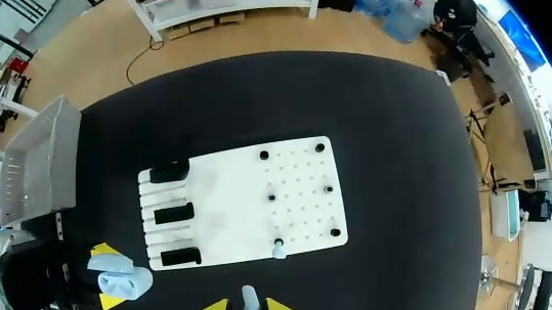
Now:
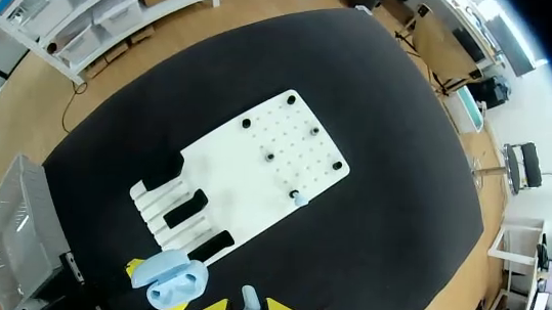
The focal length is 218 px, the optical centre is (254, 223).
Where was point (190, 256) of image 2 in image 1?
[161, 255]
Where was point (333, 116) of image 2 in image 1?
[356, 180]
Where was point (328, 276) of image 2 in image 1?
out of view
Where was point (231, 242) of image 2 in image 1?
[198, 261]
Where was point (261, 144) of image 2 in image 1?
[270, 182]
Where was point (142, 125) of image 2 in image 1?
[174, 117]
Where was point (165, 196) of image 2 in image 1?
[165, 192]
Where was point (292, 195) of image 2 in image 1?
[275, 243]
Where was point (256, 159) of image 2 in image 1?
[259, 194]
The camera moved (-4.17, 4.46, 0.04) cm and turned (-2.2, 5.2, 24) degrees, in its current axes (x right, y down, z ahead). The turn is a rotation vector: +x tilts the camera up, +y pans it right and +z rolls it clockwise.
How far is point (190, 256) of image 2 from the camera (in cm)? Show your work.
Match in image 1: (161, 255)
Lens distortion: too large to triangulate
Depth by eye ≈ 26.8 cm
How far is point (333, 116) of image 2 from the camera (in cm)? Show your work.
Match in image 1: (356, 180)
Lens distortion: too large to triangulate
Depth by eye ≈ 29.7 cm
